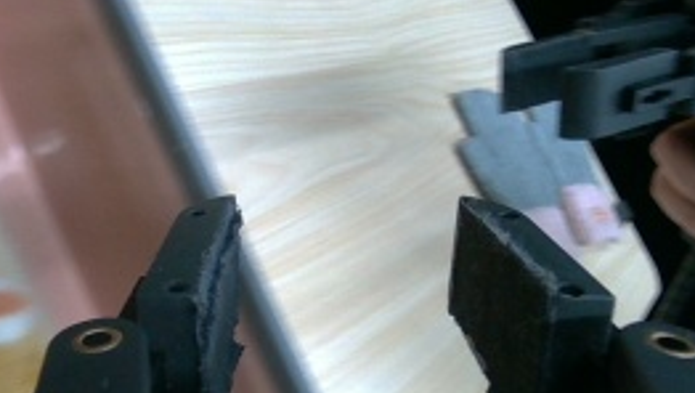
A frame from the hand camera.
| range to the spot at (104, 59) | 6.6 inches. |
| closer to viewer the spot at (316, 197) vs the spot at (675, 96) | The spot at (675, 96). |
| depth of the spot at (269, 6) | 13.7 inches. |
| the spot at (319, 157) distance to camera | 12.9 inches. |
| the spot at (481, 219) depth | 3.7 inches. |
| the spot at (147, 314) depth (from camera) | 2.8 inches. |
